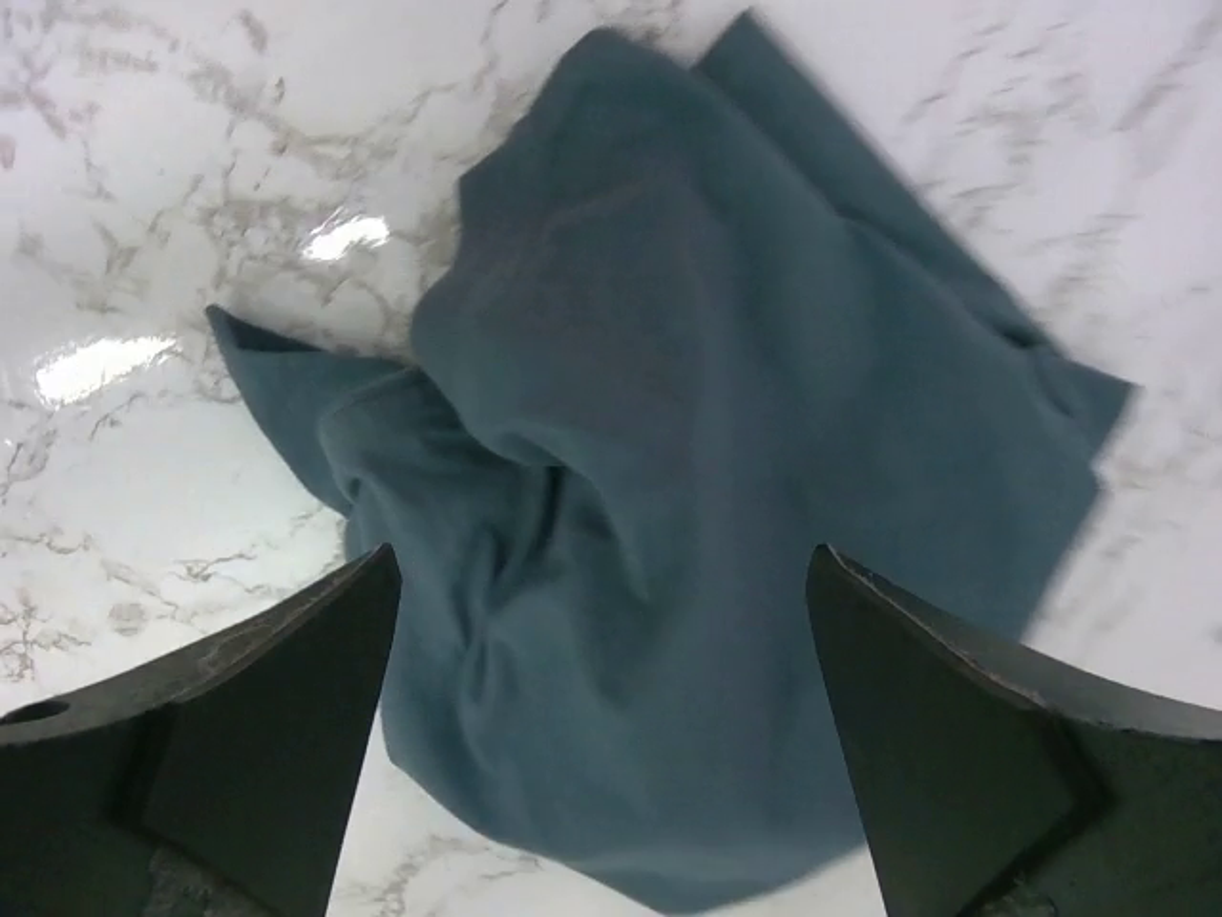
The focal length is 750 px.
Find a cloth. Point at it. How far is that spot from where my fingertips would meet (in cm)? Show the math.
Where the fingertips would meet: at (598, 564), depth: about 14.9 cm
Cloth: at (711, 354), depth: about 25.0 cm
Ahead = object depth - fingertip depth = 25.0 - 14.9 = 10.1 cm
Right of the fingertips: about 3.6 cm
Down from the fingertips: about -5.6 cm
Distance = sqrt(ahead^2 + right^2 + down^2) = sqrt(10.1^2 + 3.6^2 + (-5.6)^2) = 12.1 cm
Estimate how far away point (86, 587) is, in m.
0.269
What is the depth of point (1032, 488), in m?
0.274
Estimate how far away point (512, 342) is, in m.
0.219
